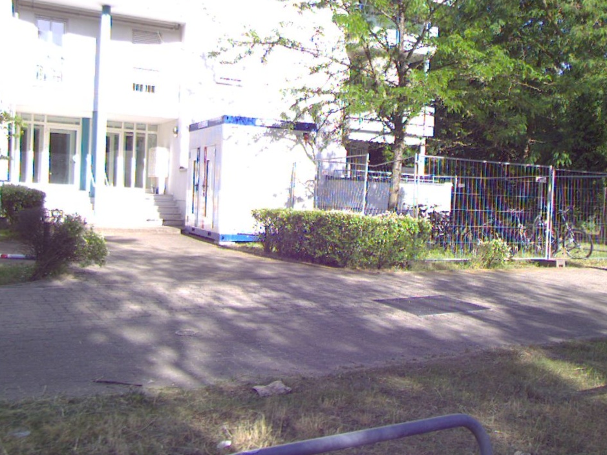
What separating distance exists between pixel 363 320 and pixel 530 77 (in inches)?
248

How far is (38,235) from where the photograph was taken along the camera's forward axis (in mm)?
8107

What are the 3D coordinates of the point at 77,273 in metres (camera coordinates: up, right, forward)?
(-0.58, -2.99, 8.31)

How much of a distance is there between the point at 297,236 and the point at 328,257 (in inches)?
33.1

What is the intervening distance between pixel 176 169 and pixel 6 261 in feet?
36.6

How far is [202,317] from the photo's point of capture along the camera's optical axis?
6500 mm

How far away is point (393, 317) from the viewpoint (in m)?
7.18

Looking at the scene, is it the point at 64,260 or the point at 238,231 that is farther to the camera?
the point at 238,231

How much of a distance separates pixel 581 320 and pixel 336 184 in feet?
44.5

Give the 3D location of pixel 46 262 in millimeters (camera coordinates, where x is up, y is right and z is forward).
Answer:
(-428, -3323, 8130)

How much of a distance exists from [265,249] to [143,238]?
3271 mm

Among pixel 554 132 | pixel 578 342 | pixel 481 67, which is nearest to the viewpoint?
pixel 578 342

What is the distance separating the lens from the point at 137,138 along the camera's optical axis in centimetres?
2535

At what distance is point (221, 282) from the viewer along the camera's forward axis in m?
8.35

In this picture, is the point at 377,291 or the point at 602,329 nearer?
the point at 602,329

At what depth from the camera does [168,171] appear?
67.8ft

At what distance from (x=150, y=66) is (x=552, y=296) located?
14.7 metres

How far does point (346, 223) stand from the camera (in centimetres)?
1029

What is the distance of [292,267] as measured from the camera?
10069mm

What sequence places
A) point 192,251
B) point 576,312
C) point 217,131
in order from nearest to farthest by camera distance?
point 576,312
point 192,251
point 217,131

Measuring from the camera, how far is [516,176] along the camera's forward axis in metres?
28.6

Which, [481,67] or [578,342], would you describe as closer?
[578,342]

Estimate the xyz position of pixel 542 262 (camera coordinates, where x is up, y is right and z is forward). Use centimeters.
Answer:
(-66, 472, 1281)
